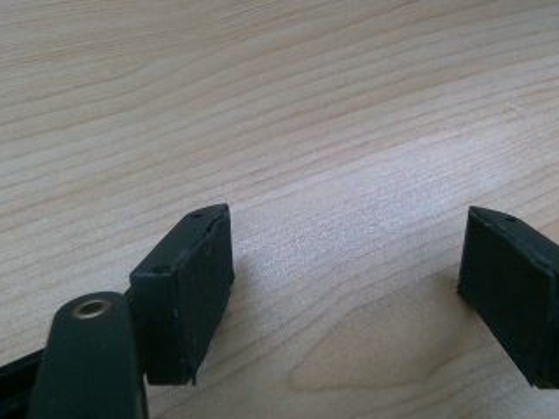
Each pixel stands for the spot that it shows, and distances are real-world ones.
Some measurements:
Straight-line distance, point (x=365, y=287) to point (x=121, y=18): 16 centimetres.
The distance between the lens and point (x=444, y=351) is 9 centimetres.
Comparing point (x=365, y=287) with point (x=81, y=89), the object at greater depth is point (x=81, y=89).
